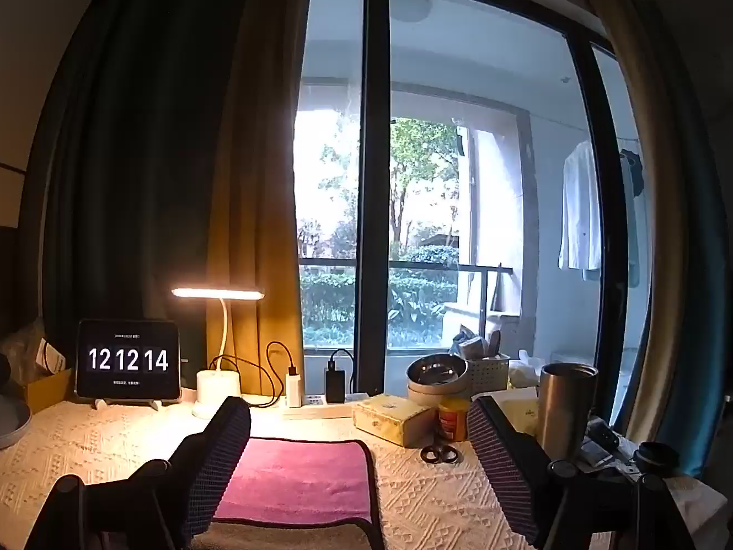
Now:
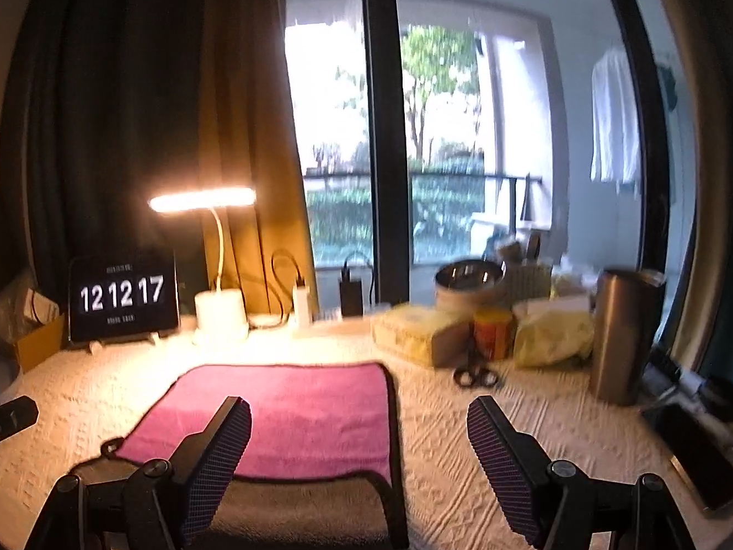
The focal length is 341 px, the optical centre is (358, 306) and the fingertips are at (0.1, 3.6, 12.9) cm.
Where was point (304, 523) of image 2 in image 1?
out of view
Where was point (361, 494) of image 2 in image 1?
[351, 534]
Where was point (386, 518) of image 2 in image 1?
[372, 549]
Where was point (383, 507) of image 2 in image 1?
[369, 542]
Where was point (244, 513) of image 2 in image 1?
[260, 546]
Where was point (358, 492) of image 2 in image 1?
[348, 533]
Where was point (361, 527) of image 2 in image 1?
out of view
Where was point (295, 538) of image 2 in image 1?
out of view
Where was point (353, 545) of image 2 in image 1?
out of view
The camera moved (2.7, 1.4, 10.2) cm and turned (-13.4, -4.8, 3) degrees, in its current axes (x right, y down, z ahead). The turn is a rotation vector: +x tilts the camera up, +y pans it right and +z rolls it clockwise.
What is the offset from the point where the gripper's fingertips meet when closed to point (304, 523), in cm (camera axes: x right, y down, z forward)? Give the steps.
Same point in image 1: out of view, so can't triangulate
Depth: about 20.2 cm
Right of the camera: about -3.8 cm
Down from the camera: about 15.2 cm
Offset = (right, down, depth) - fingertips = (-3.8, 15.2, 20.2) - (0.1, 3.6, 12.9) = (-3.9, 11.6, 7.3) cm
Between the fingers? no
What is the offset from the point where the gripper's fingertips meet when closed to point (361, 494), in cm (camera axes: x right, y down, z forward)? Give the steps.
Same point in image 1: (351, 534)
Lens distortion: too large to triangulate
Depth: about 23.1 cm
Right of the camera: about 0.2 cm
Down from the camera: about 14.3 cm
Offset = (right, down, depth) - fingertips = (0.2, 14.3, 23.1) - (0.1, 3.6, 12.9) = (0.1, 10.7, 10.2) cm
Between the fingers? no
